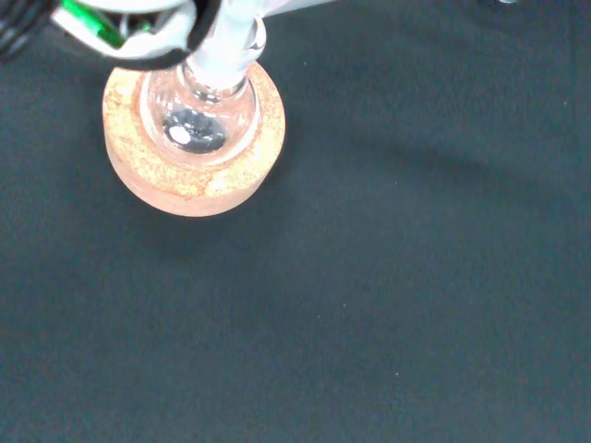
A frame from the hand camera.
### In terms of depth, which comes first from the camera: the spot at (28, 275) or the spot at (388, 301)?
spot at (28, 275)

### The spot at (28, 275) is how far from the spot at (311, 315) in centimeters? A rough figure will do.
13

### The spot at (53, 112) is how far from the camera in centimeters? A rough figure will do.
26

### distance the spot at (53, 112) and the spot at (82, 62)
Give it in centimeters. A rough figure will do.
3

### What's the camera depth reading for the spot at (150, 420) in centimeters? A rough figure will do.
24

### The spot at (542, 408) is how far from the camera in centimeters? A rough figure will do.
29

